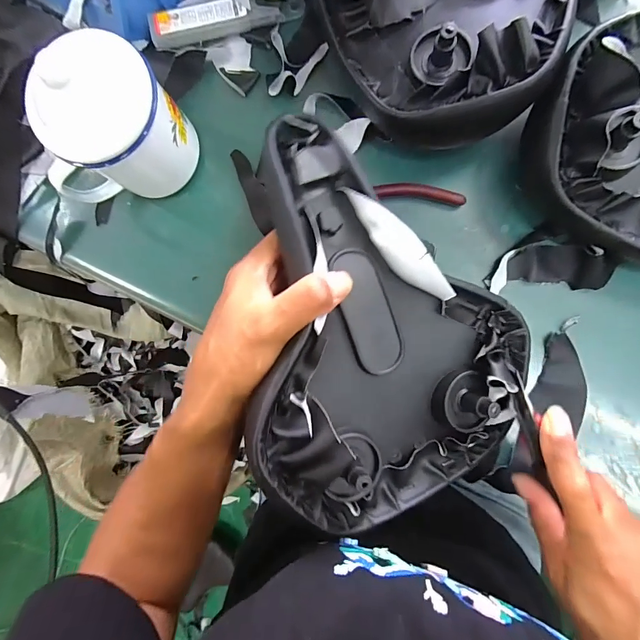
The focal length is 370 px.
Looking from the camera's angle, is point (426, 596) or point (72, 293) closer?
point (426, 596)

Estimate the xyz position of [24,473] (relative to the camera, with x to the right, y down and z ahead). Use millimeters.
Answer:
(-931, 484, 1163)

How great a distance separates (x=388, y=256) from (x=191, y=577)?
10.30 inches

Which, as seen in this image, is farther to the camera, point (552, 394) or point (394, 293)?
point (552, 394)

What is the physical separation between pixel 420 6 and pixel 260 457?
308 millimetres

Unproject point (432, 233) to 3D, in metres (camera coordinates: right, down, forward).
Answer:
(0.089, -0.069, 0.293)

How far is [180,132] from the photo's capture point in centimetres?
28.3

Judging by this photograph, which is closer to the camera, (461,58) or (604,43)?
(604,43)

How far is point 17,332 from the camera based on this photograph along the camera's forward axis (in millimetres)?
720

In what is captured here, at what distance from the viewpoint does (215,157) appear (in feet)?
1.075

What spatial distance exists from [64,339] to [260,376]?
719 mm

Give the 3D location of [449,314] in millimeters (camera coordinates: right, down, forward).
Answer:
(81, -4, 229)

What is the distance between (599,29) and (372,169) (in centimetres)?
15.8

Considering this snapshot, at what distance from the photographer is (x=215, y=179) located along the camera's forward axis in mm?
332

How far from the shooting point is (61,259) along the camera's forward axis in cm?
33.5

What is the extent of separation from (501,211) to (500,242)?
24mm

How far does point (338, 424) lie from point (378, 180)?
0.201m

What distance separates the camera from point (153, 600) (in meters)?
0.246

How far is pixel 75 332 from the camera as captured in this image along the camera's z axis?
29.05 inches

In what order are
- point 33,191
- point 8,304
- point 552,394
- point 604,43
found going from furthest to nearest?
point 8,304 > point 33,191 > point 552,394 > point 604,43

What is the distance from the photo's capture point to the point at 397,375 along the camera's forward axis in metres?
0.241

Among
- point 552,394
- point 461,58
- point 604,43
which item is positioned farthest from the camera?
point 552,394

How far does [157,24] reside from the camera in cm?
30.0
